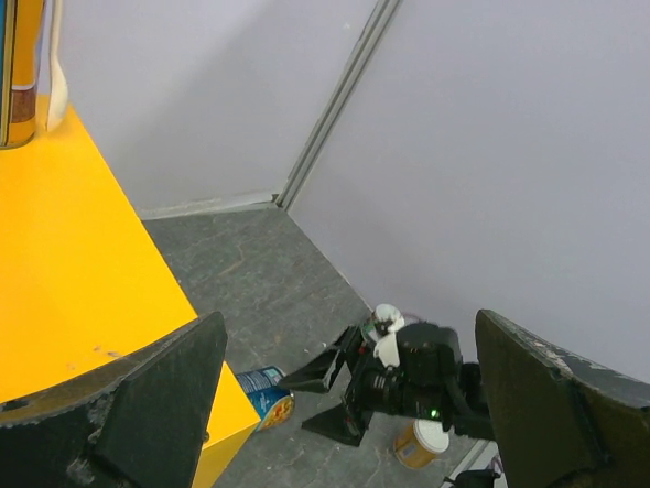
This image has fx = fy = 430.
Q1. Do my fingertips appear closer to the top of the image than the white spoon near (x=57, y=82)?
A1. No.

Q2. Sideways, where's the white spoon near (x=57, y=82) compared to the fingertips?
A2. The side-to-side move that centers the gripper on the white spoon near (x=57, y=82) is 21.2 cm to the left.

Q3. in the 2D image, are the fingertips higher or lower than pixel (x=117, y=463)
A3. In the 2D image, the fingertips appear higher than pixel (x=117, y=463).

